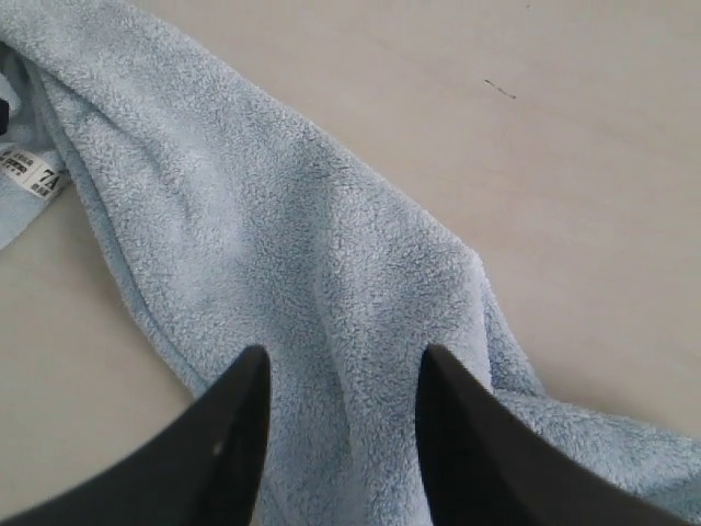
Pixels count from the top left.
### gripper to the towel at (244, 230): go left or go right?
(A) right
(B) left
(B) left

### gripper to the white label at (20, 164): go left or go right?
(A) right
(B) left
(B) left

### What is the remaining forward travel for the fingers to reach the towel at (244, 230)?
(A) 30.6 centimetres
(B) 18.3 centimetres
(B) 18.3 centimetres

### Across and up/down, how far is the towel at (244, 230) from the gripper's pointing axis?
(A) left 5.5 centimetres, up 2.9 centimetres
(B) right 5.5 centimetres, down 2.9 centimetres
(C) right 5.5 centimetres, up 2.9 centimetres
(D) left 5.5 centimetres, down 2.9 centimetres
(D) left 5.5 centimetres, down 2.9 centimetres

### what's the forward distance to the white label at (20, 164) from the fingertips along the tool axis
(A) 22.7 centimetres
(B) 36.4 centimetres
(A) 22.7 centimetres

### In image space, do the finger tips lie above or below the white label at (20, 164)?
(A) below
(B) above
(A) below

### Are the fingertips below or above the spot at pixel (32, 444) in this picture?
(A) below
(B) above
(B) above

